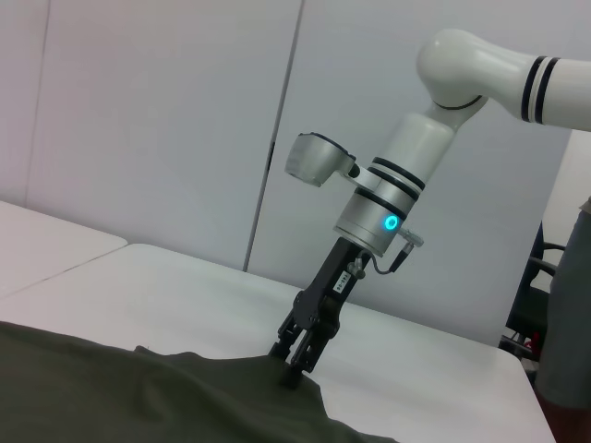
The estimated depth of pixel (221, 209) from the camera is 34.1 in.
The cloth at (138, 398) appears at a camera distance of 18.0 in.
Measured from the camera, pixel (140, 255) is 32.8 in away.
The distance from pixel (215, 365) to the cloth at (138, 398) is 4.2 in.
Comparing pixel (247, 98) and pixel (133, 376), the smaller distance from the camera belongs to pixel (133, 376).
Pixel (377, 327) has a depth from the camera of 30.2 in.
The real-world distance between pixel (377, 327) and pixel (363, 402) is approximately 8.4 in.
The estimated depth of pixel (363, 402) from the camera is 22.1 in.
